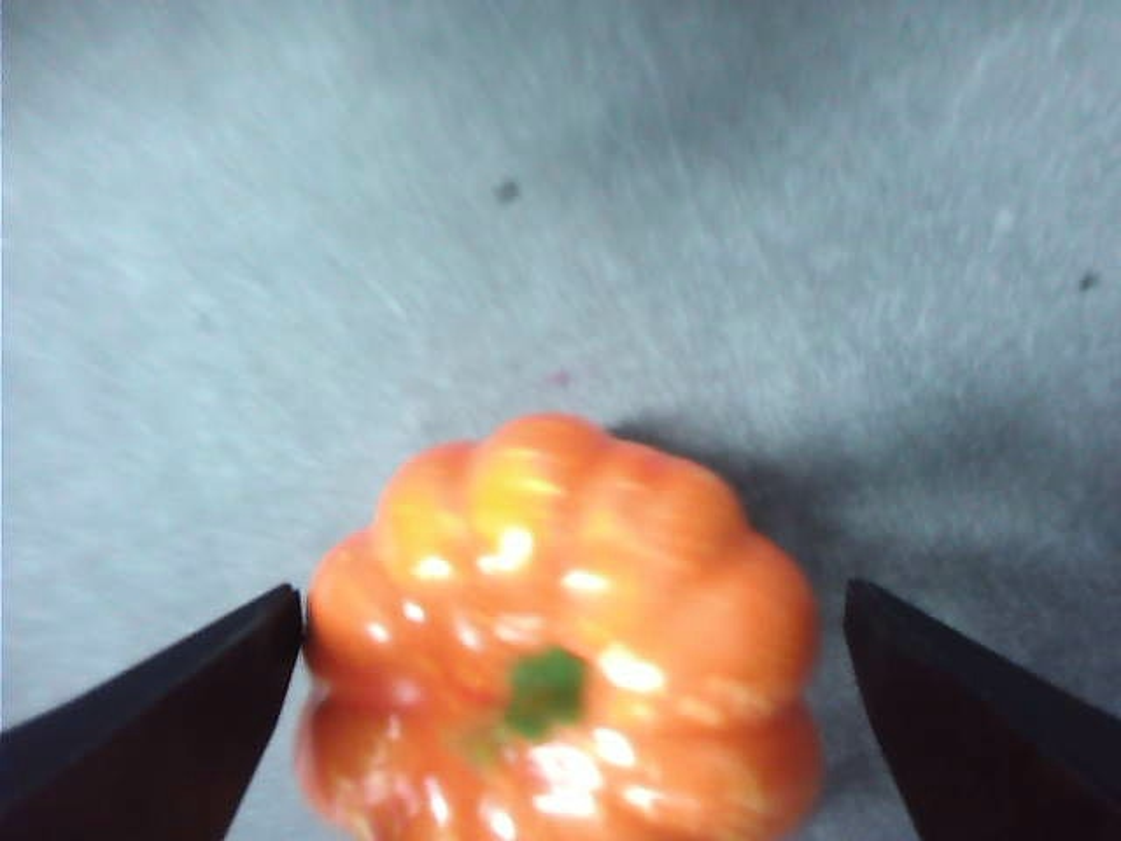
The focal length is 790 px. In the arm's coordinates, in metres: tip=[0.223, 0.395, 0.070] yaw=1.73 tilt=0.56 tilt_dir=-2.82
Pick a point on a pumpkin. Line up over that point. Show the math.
Pumpkin: at (561, 542)
Where the gripper would land: (580, 607)
Gap right in the picture ≈ -0.002 m
Gap up in the picture ≈ 0.009 m
Picture right, in the arm's axes = (cos(yaw), sin(yaw)) = (cos(1.73), sin(1.73)) = (-0.159, 0.987)
Picture up, in the arm's axes = (-sin(yaw), cos(yaw)) = (-0.987, -0.159)
Move = gap right × picture right + gap up × picture up = -0.002 × (-0.159, 0.987) + 0.009 × (-0.987, -0.159) = (-0.009, -0.003) m
Target = tip + move = (0.223, 0.395) + (-0.009, -0.003) = (0.214, 0.392) m
Distance to move = √((-0.009)² + (-0.003)²) = 0.009 m
Already lined up (within 0.02 m)? 0.009 < 0.02, so yes
